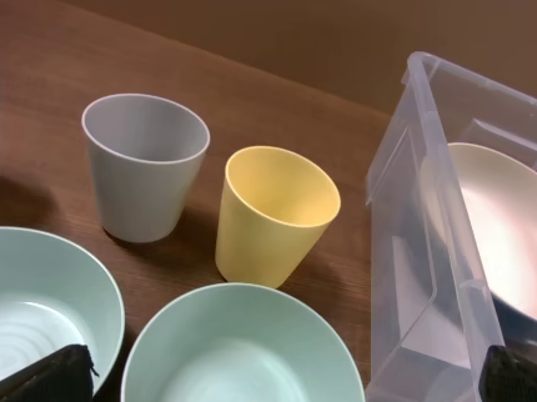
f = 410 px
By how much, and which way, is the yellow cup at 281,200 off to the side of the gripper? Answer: 0.6cm left, roughly.
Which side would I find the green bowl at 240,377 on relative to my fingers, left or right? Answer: Left!
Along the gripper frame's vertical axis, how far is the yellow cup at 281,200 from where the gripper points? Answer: Move 4.6cm down.
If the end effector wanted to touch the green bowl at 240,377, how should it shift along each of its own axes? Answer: You'd move 2.9cm left, 11.9cm down and 10.6cm forward.
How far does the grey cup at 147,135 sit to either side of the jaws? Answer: About 10.3cm left.
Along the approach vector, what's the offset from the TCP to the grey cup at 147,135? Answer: The grey cup at 147,135: 22.1cm.
